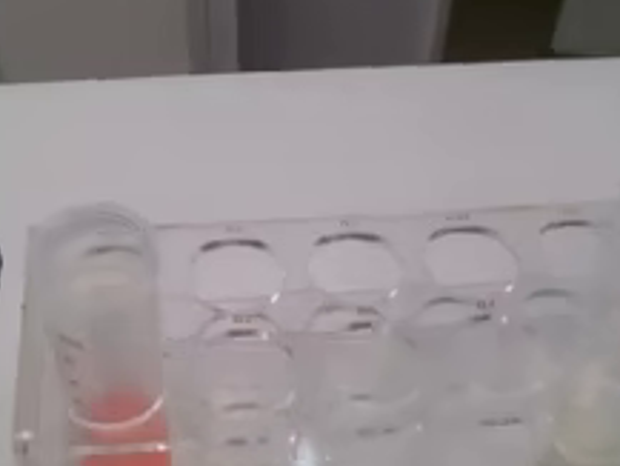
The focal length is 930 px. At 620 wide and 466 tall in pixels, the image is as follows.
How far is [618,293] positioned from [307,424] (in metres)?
0.102

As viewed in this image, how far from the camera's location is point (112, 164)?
0.400m

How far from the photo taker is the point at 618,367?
26.5 cm

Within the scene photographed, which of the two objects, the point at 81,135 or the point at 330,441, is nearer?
the point at 330,441

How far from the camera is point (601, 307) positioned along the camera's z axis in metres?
0.257

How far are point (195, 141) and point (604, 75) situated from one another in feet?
0.671

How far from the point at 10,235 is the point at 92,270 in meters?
0.106

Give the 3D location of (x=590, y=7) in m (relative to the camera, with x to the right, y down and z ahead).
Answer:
(0.447, -0.360, 1.534)

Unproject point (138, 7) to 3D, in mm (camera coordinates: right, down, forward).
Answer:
(-180, -235, 981)

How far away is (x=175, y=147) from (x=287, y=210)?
0.061 metres

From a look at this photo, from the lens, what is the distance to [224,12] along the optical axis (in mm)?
964

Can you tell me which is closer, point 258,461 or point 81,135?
point 258,461

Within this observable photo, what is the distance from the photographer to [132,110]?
0.425 m

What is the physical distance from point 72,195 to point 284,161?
9.2cm

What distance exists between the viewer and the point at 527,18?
1818mm

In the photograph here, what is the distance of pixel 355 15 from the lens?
115.9 centimetres

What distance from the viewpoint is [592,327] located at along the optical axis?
0.263 m

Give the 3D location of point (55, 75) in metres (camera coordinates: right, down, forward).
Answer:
(-0.314, -0.192, 1.145)

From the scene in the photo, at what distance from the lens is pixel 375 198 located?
0.396 meters

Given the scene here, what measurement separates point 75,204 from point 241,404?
0.141 meters
